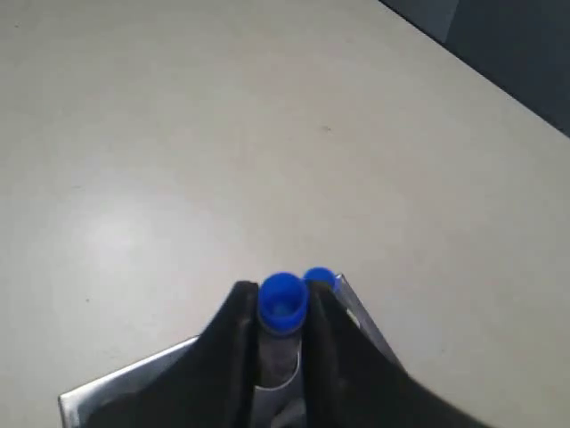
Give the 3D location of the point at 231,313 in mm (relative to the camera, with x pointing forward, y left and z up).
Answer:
(96, 12, -26)

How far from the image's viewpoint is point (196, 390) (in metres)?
0.07

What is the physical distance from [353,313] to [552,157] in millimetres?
299

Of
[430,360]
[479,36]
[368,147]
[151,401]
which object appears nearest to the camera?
[151,401]

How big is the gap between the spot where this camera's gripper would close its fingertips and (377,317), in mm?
161

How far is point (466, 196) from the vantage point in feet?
1.11

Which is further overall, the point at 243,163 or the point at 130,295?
the point at 243,163

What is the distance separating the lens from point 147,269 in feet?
0.92

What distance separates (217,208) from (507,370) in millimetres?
206

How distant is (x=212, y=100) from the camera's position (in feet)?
1.33

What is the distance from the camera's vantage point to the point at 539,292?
0.933 ft

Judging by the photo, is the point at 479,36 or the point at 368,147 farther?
the point at 479,36

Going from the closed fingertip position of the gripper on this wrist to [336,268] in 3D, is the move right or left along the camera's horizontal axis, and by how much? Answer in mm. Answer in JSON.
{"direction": "right", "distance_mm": 35}

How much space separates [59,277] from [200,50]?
285 mm

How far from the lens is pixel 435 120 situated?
15.88 inches

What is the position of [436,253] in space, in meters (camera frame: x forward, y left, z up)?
(0.301, -0.104, -0.039)

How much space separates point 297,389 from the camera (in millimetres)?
143

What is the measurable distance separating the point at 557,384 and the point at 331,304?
0.706ft

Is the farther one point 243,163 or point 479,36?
point 479,36

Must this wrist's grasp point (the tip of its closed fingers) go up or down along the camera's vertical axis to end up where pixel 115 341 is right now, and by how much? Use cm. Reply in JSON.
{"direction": "down", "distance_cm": 4.9}

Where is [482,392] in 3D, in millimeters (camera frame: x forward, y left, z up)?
(239, -107, -106)

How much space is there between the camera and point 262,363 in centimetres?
12.8

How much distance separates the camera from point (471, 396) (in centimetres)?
23.8

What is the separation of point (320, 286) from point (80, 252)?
8.74 inches

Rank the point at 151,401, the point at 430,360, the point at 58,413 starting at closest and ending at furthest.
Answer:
the point at 151,401 < the point at 58,413 < the point at 430,360

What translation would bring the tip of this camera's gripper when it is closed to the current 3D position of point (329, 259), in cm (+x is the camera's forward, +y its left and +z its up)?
(17.1, -3.1, -1.1)

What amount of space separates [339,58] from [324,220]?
22.8 cm
